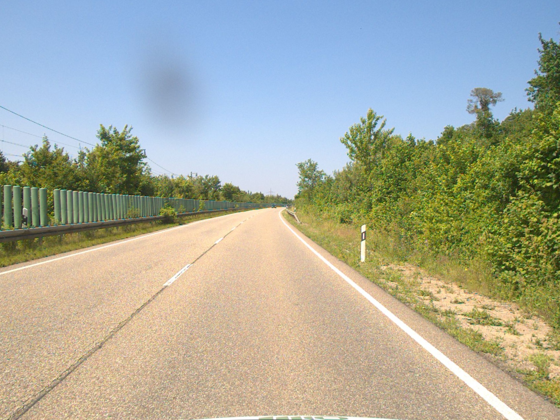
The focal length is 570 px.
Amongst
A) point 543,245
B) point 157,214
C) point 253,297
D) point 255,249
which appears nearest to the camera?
point 253,297

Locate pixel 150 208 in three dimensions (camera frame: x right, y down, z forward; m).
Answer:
(-8.37, -0.09, 36.35)

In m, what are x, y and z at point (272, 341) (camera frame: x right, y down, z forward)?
(-0.09, 1.43, 6.43)

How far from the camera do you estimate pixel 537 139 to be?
11.7m

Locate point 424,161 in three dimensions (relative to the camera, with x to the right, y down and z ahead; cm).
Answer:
(632, -202, 2483)

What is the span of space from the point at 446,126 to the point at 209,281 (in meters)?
69.8

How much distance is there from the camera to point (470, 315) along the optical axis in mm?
8848

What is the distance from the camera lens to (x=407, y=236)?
19.1 metres

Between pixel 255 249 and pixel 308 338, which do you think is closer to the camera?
pixel 308 338

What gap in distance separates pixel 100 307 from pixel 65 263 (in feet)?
21.5

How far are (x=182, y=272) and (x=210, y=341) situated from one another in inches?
248

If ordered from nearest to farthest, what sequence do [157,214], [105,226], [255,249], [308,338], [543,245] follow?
[308,338]
[543,245]
[255,249]
[105,226]
[157,214]

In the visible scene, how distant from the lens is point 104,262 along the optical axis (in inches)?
567

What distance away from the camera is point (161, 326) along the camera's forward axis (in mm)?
7129

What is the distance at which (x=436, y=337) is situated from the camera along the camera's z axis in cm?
681

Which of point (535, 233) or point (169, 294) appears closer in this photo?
point (169, 294)

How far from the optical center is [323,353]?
19.3 feet

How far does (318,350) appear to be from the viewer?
238 inches

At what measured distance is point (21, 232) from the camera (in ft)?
53.1

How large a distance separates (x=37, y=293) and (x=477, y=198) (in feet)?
36.7

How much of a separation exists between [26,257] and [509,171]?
12.4 meters

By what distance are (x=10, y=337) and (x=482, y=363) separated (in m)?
5.05

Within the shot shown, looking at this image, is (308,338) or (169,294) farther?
(169,294)
